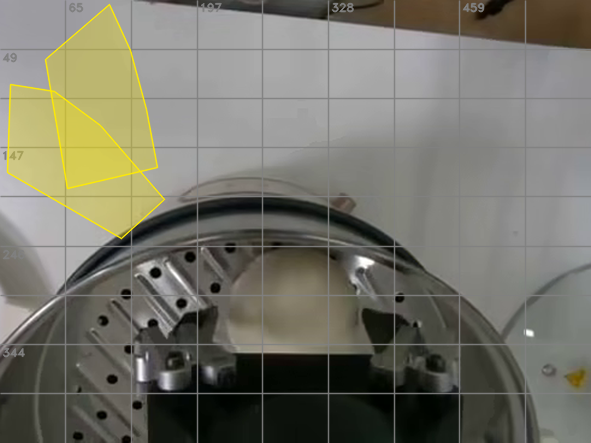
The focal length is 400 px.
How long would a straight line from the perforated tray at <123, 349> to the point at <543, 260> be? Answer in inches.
17.6 in

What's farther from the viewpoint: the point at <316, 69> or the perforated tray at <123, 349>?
the point at <316, 69>

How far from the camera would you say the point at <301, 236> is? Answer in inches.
8.1 in

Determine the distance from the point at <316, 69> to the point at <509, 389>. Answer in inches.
11.6 in

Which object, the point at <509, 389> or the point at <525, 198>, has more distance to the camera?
the point at <525, 198>

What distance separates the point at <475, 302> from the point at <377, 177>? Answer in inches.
7.5 in

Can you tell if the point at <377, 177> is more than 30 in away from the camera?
no

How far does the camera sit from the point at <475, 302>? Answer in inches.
18.0 in

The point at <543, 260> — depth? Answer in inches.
18.1 in

